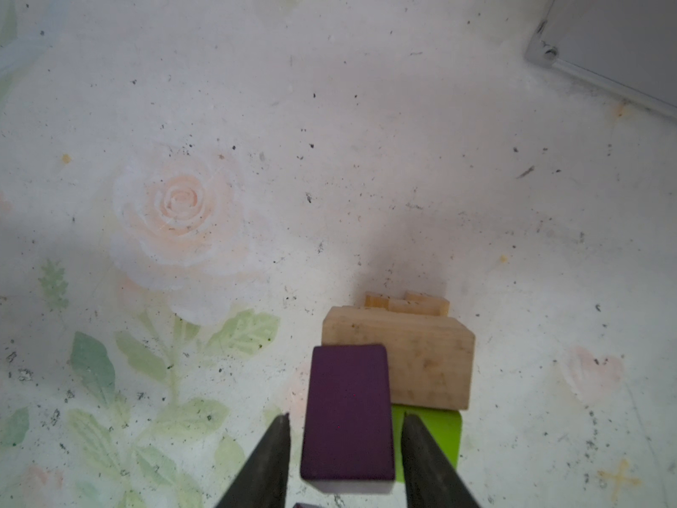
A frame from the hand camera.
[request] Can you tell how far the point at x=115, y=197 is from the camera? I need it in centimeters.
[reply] 20.1 centimeters
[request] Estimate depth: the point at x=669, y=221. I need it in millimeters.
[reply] 162 millimeters
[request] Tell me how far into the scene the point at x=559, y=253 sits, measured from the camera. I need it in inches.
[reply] 6.7 inches
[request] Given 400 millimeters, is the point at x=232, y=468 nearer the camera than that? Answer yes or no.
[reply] Yes
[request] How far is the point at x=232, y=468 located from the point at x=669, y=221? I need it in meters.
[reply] 0.315 meters
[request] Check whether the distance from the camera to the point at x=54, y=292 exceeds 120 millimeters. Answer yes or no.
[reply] Yes
